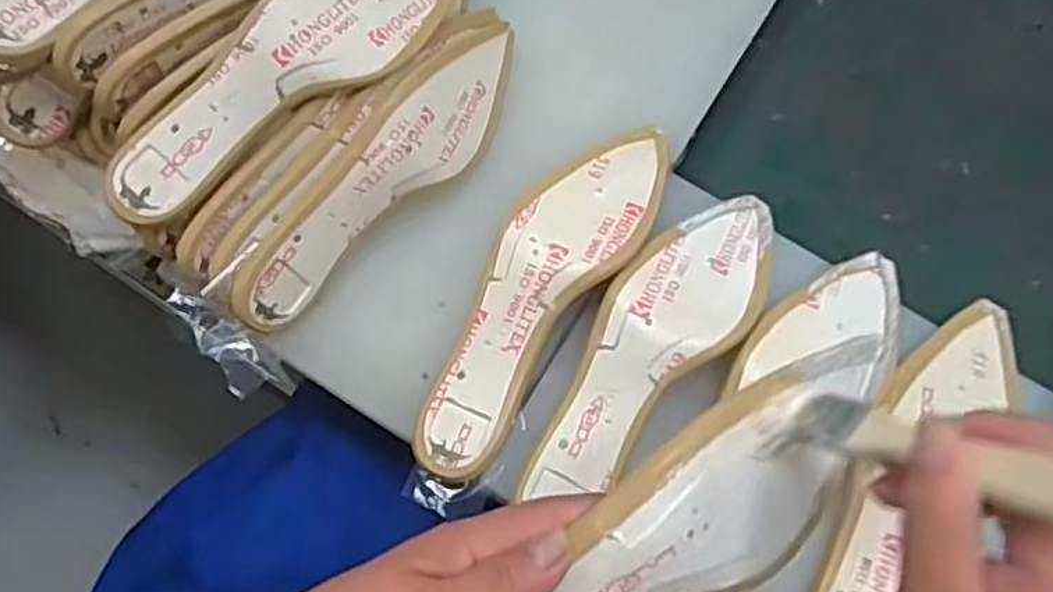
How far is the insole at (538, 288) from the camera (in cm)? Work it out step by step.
Edges: (648, 127), (415, 461)
Actual size: about 25.1 cm
Size in the image = sqrt((648 - 415)^2 + (461 - 127)^2) = 407 px
Focal length: about 850 px
Depth = focal length * actual size / size in the image = 850 * 25.1 / 407 = 52.4 cm
